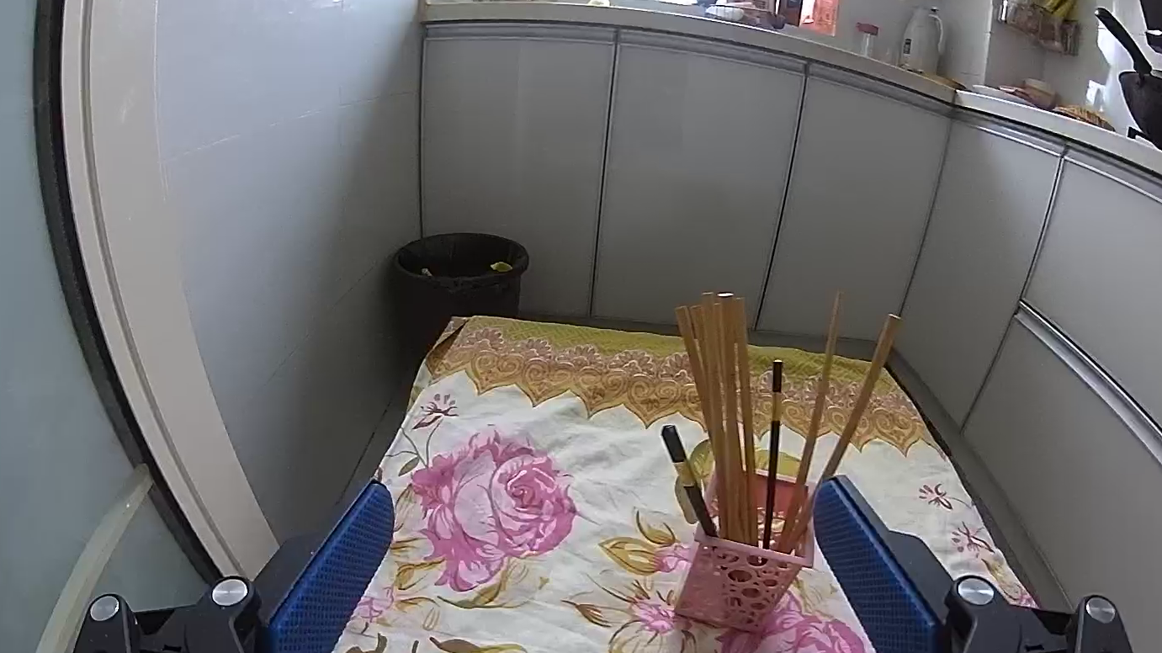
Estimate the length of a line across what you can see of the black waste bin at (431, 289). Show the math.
Actual span ≈ 25.1 cm
Edge pixels: (398, 304), (528, 261)
Apparent span = √((528 − 398)² + (304 − 261)²) = 137 px
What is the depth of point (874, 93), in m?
0.943
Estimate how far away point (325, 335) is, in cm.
69.5
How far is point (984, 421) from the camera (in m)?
0.860
